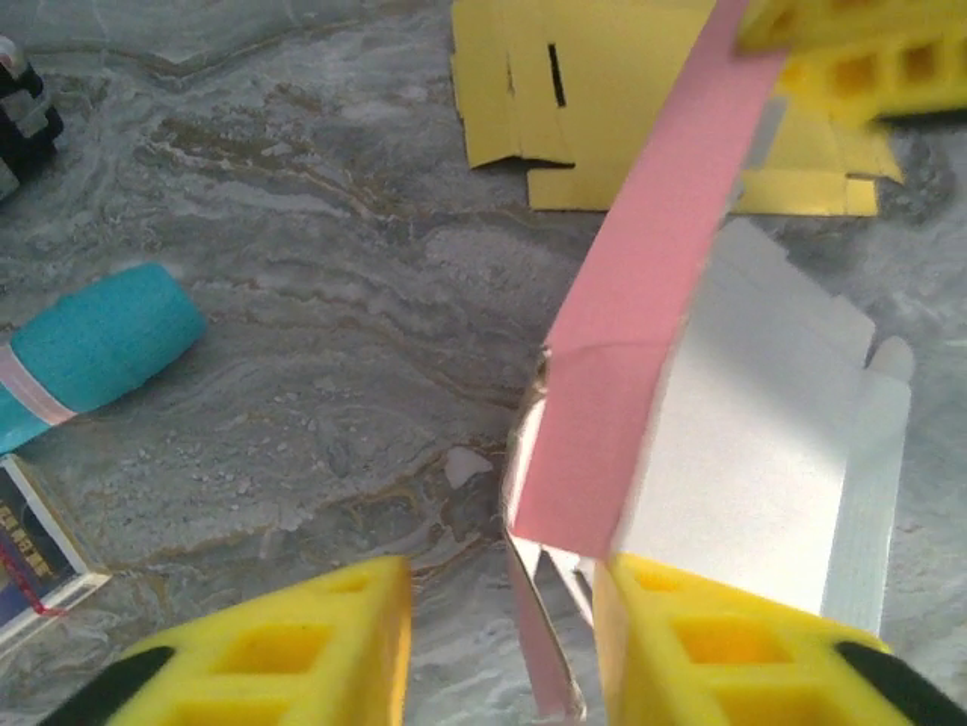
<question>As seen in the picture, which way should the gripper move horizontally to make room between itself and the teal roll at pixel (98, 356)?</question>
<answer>right</answer>
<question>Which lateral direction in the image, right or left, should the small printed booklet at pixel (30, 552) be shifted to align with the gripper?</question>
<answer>right</answer>
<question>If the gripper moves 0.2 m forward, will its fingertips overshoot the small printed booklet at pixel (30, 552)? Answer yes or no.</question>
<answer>yes</answer>
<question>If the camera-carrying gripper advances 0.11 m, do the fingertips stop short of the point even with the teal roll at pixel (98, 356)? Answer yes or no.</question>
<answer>yes</answer>
